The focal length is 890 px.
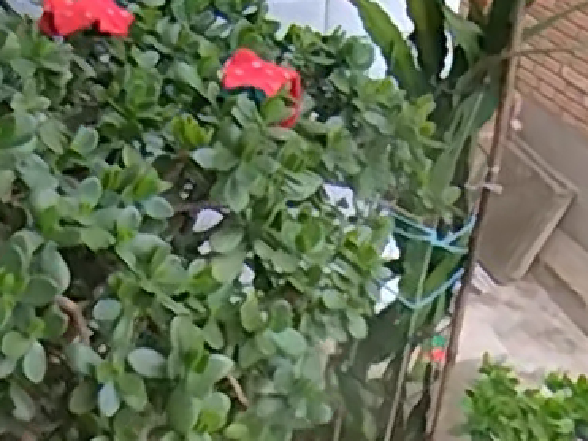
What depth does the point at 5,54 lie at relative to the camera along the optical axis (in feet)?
2.646

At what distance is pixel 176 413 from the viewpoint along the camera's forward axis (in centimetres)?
77.3

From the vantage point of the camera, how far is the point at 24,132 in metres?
0.732

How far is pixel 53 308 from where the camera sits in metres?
0.705

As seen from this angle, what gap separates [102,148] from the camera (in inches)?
34.50

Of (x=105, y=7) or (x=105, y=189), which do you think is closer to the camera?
(x=105, y=189)

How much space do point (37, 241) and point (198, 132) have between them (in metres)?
0.204

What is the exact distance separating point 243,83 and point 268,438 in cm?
35.8

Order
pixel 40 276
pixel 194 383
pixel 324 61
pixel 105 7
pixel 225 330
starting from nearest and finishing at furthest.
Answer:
pixel 40 276
pixel 194 383
pixel 225 330
pixel 105 7
pixel 324 61

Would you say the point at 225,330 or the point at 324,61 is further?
the point at 324,61

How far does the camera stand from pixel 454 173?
1.418 meters

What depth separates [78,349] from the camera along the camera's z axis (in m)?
0.764

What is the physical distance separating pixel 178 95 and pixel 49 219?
13.12 inches

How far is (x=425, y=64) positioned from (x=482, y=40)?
9.9 centimetres

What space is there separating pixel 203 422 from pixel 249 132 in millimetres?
267

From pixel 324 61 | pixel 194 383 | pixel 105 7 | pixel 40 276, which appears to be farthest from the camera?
pixel 324 61

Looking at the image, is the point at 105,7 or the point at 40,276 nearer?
the point at 40,276

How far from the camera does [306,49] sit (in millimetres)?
1130

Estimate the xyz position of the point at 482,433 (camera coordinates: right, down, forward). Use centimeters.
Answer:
(35.0, 39.8, 171.5)

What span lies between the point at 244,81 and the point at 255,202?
0.140 m

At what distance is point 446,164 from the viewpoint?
139.2 centimetres

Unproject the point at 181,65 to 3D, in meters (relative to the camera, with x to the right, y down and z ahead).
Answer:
(-0.132, -0.182, 1.036)

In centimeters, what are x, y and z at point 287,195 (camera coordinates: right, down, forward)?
(-0.7, -2.5, 89.5)
